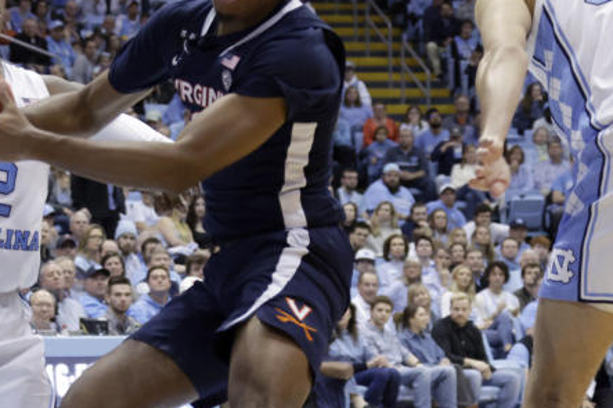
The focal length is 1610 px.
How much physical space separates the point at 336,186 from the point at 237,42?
45.8ft

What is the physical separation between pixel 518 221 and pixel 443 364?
12.2 ft

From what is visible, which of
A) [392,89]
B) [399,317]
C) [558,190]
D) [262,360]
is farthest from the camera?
[392,89]

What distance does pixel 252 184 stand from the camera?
409 cm

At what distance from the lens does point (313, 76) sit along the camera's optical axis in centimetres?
391

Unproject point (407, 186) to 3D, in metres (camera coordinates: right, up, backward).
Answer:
(1.15, 0.20, -18.53)

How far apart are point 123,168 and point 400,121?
1777cm

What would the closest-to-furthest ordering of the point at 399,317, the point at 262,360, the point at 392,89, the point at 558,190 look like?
the point at 262,360 → the point at 399,317 → the point at 558,190 → the point at 392,89

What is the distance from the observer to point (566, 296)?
162 inches

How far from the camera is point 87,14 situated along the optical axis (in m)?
20.3

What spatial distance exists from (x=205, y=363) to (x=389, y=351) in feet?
31.9

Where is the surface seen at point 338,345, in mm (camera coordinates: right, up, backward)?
(261, -1160, -13280)

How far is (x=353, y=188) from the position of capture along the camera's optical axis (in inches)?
693

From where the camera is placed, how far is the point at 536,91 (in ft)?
69.4

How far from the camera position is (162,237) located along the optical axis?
570 inches

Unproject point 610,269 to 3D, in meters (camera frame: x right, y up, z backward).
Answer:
(0.76, -0.16, -4.09)

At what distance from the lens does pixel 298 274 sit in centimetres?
401

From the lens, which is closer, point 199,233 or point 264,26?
point 264,26

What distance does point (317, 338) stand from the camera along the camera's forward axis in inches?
155

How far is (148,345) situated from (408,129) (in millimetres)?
15590

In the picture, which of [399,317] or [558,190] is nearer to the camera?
[399,317]

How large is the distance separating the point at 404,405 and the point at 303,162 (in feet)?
32.5

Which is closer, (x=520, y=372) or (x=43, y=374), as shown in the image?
(x=43, y=374)
